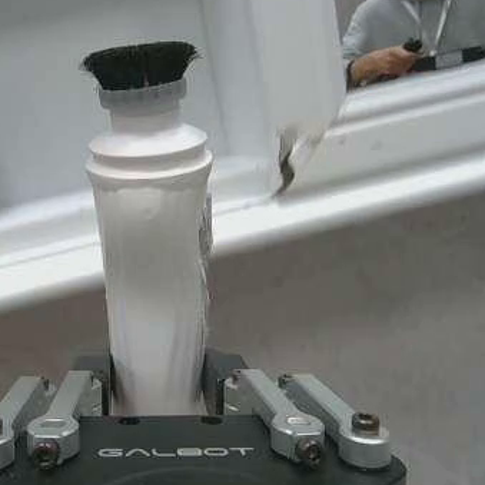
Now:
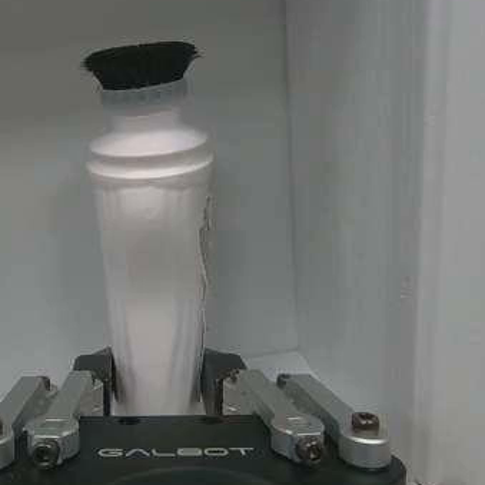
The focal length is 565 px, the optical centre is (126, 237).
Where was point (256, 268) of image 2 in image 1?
[191, 92]
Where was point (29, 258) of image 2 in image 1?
[55, 92]
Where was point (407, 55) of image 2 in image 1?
out of view
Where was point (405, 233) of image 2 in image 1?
[244, 0]
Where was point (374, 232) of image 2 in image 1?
[236, 17]
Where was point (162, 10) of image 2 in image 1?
out of view
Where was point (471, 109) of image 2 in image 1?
out of view
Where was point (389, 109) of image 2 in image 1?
out of view
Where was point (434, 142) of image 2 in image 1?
out of view
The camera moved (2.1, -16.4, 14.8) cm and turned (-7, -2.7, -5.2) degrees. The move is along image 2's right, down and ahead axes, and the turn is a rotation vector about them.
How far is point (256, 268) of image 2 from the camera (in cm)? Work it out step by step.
Match in image 1: (191, 92)
Lens distortion: small
Without the rotation = (191, 92) rotated by (7, 2.7, 5.2) degrees = (238, 23)
Parallax in y = 23 - 268 = -245 px
Pixels from centre = 23 - 237 = -214 px
Depth = (focal length · move down - pixels from centre · move ahead) / parallax = (565 · (-16.4) - (-214) · 14.8) / (-245) = (-9266 - (-3167.2)) / (-245) = -6098.8 / (-245) = 24.9 cm
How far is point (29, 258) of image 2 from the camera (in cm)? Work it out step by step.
Match in image 1: (55, 92)
Lens distortion: small
Without the rotation = (55, 92) rotated by (7, 2.7, 5.2) degrees = (97, 12)
Parallax in y = 12 - 258 = -246 px
Pixels from centre = 12 - 237 = -225 px
Depth = (focal length · move down - pixels from centre · move ahead) / parallax = (565 · (-16.4) - (-225) · 14.8) / (-246) = (-9266 - (-3330)) / (-246) = -5936 / (-246) = 24.1 cm
